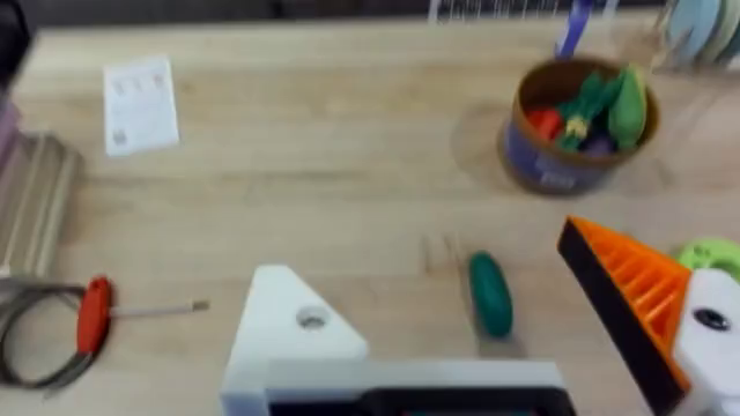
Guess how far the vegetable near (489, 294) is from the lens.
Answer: Approximately 15.9 inches.
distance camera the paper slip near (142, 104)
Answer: It's roughly 22.8 inches from the lens.
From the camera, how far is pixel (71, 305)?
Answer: About 17.6 inches.
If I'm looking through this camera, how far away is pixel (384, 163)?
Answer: It's about 20.3 inches away.
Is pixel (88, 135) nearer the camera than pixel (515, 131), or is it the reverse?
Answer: Pixel (515, 131), I think.
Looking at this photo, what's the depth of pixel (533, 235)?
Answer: I'd say 18.3 inches.
